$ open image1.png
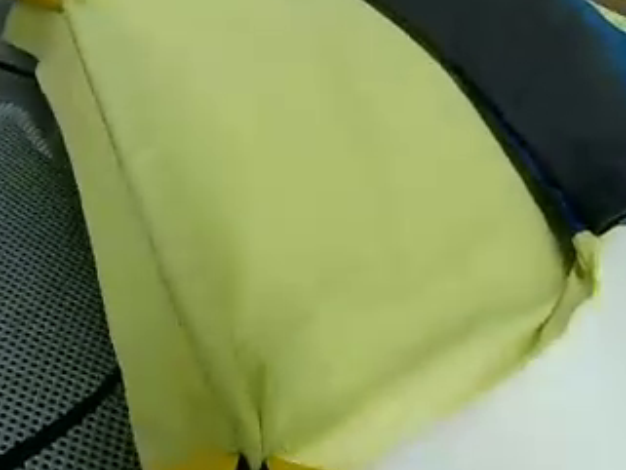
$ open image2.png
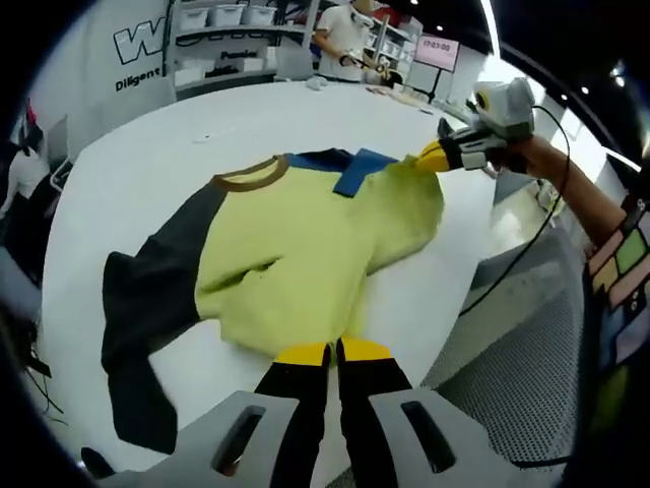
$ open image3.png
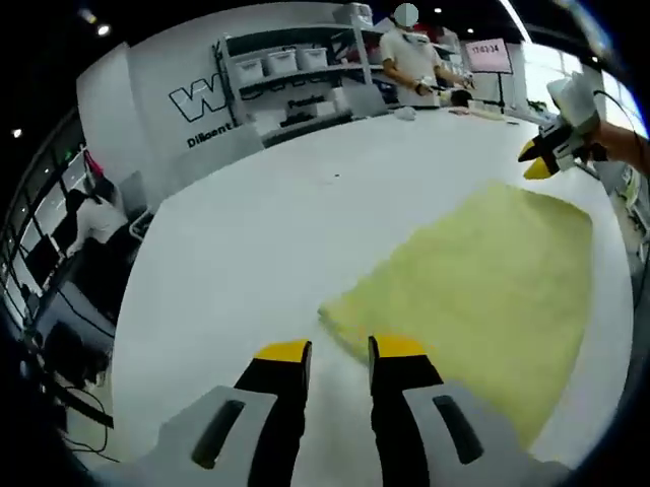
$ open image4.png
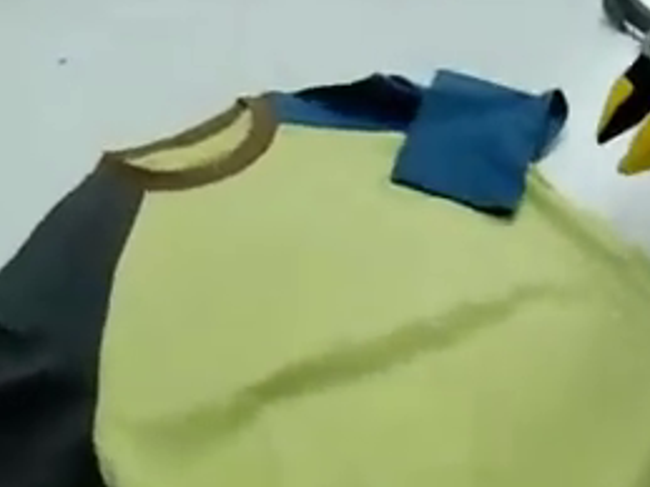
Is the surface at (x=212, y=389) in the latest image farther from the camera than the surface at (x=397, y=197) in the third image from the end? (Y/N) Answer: N
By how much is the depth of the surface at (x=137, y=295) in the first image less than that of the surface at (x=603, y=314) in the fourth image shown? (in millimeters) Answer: 153
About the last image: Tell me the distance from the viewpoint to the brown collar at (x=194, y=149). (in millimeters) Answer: 354
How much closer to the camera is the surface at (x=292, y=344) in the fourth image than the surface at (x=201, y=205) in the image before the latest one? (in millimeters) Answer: 221
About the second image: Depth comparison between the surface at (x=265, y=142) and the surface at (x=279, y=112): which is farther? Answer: surface at (x=279, y=112)
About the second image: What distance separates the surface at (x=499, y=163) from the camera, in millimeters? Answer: 194
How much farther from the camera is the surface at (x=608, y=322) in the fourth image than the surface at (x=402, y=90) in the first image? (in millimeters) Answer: 94
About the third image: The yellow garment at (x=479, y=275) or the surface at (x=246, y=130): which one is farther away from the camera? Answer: surface at (x=246, y=130)
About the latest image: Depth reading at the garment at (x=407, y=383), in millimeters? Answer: 244
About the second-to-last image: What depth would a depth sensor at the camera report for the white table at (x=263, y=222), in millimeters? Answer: 325
